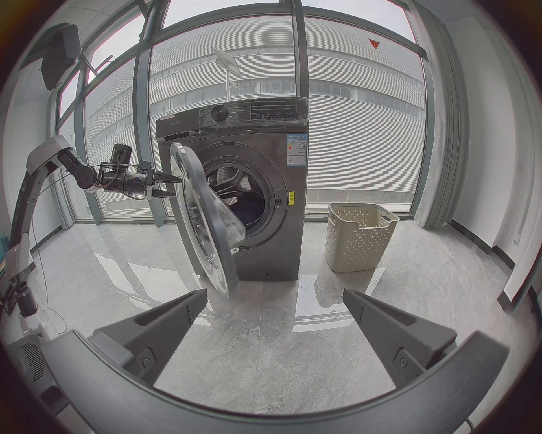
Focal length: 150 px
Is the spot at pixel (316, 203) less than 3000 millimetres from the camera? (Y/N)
Y
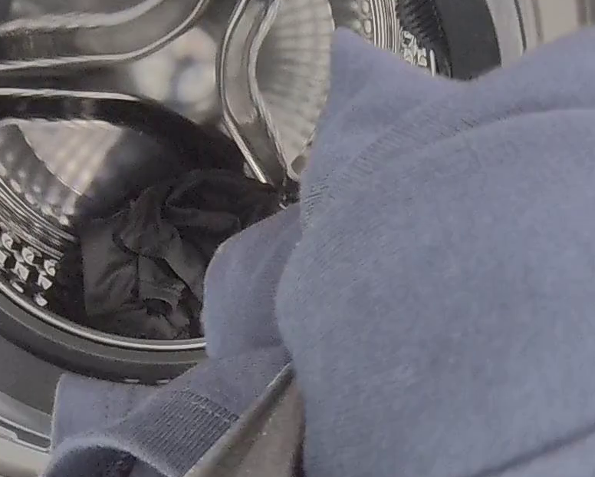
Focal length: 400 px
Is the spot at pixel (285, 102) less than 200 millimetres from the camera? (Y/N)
N
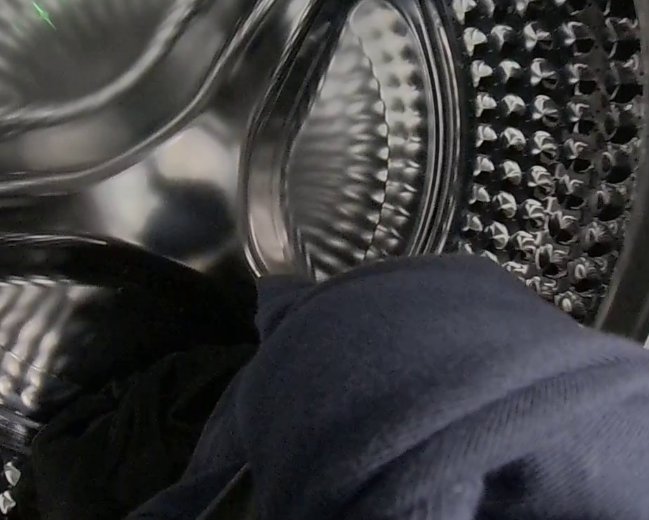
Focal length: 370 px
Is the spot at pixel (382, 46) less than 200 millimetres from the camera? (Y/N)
N
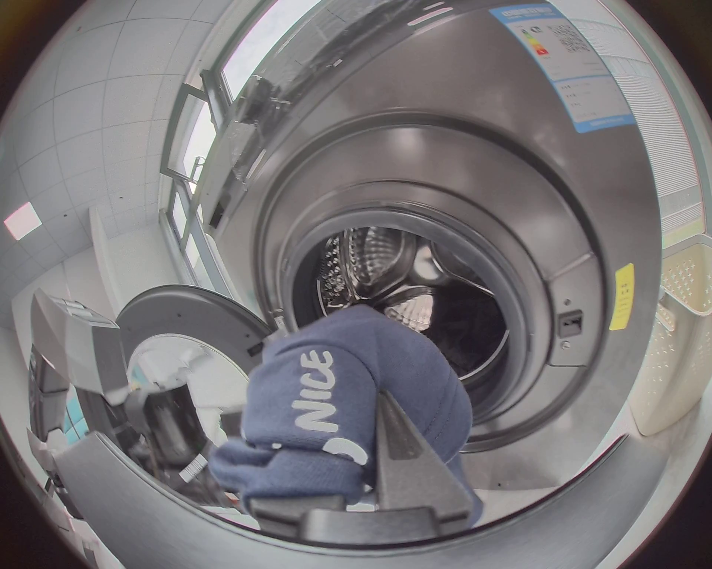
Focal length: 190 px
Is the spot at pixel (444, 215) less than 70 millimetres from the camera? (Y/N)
N
